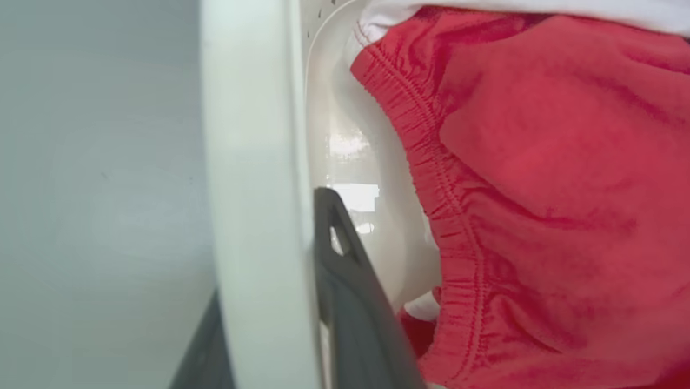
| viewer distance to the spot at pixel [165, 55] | 22.8 centimeters. |
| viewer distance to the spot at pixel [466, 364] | 15.5 centimeters. |
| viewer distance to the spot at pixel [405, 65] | 16.4 centimeters. |
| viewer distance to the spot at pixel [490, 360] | 15.6 centimeters. |
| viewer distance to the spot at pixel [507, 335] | 15.5 centimeters. |
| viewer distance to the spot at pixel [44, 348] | 20.6 centimeters. |
